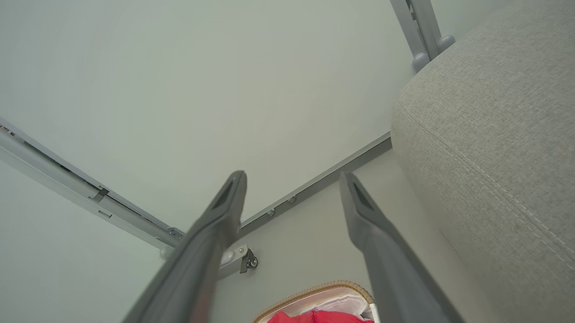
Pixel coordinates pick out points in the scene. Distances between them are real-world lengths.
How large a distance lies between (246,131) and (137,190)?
42.6 cm

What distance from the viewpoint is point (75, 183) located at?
68.2 centimetres

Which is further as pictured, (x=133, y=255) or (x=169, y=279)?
(x=133, y=255)

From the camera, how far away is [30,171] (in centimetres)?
55.5

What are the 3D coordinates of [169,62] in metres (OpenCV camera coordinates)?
(-0.283, -0.239, 0.550)

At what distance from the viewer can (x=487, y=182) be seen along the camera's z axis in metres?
0.209

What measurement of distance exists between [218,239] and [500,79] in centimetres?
31.0

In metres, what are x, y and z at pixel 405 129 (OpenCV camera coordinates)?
(0.171, -0.046, 0.340)

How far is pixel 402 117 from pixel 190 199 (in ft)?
2.286

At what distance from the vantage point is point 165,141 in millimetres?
668

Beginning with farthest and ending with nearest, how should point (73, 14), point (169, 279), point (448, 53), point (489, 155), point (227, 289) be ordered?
point (227, 289) → point (73, 14) → point (448, 53) → point (489, 155) → point (169, 279)

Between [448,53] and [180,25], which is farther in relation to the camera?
[180,25]

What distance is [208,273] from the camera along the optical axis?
0.229 ft

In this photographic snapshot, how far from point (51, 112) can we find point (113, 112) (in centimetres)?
16.2

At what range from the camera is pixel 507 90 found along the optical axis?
0.734 feet

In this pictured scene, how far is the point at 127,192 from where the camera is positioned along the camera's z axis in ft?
2.471

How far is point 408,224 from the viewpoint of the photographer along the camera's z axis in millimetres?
563
